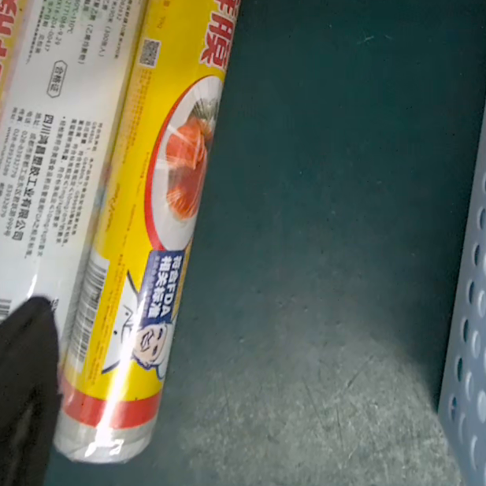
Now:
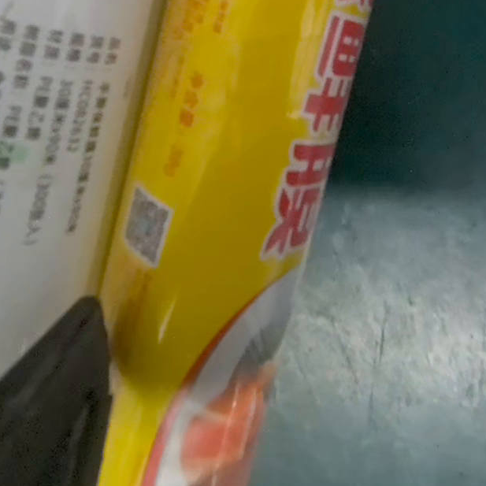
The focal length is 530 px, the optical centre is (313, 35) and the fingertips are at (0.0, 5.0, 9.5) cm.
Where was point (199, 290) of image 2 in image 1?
[172, 77]
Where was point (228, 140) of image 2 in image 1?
[183, 12]
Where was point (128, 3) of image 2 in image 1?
out of view
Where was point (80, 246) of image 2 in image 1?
[121, 62]
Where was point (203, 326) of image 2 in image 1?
[174, 93]
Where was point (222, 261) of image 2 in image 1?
[181, 64]
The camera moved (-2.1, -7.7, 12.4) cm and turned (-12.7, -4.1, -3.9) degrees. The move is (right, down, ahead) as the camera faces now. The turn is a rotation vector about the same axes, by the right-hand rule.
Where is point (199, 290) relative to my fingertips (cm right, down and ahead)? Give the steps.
Match in image 1: (172, 77)
Lens distortion: small
Without the rotation = (172, 77) rotated by (12.7, 4.1, 3.9) degrees = (212, -49)
Disparity in y = -49 - 290 = -339 px
Pixels from centre = -49 - 35 = -84 px
Depth = (focal length * move down - pixels from centre * move ahead) / disparity = (530 * (-7.7) - (-84) * 12.4) / (-339) = (-4081 - (-1041.6)) / (-339) = -3039.4 / (-339) = 9.0 cm
Right of the camera ≈ -1.9 cm
Down from the camera ≈ 4.0 cm
Offset = (right, down, depth) - fingertips = (-1.9, 4.0, 9.0) - (0.0, 5.0, 9.5) = (-1.9, -1.0, -0.5) cm
Between the fingers? maybe
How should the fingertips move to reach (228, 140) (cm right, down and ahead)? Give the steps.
Match in image 1: (183, 12)
Lens distortion: small
Without the rotation = (183, 12) rotated by (12.7, 4.1, 3.9) degrees = (225, -115)
Disparity in y = -115 - 140 = -255 px
Pixels from centre = -115 - 35 = -150 px
Depth = (focal length * move down - pixels from centre * move ahead) / disparity = (530 * (-7.7) - (-150) * 12.4) / (-255) = (-4081 - (-1860)) / (-255) = -2221 / (-255) = 8.7 cm
Right of the camera = (x - centre x) * depth / focal length = (228 - 313) * 8.7 / 530 = -1.4 cm
Down from the camera = (y - centre y) * depth / focal length = (140 - 35) * 8.7 / 530 = 1.7 cm
Offset = (right, down, depth) - fingertips = (-1.4, 1.7, 8.7) - (0.0, 5.0, 9.5) = (-1.4, -3.3, -0.8) cm
Between the fingers? no
